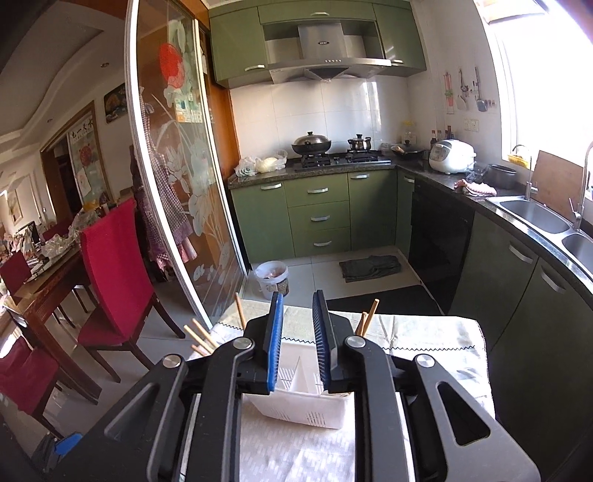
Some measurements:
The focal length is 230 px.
The range from the camera to pixel (118, 182) is 2.1m.
The range from the camera to pixel (144, 97) is 0.6m.
The range from the camera to pixel (428, 303) is 1.3m.
The range from the camera to pixel (418, 244) is 1.4m.
The range from the camera to pixel (339, 156) is 1.9m.
The range from the camera to pixel (150, 129) is 0.7m.
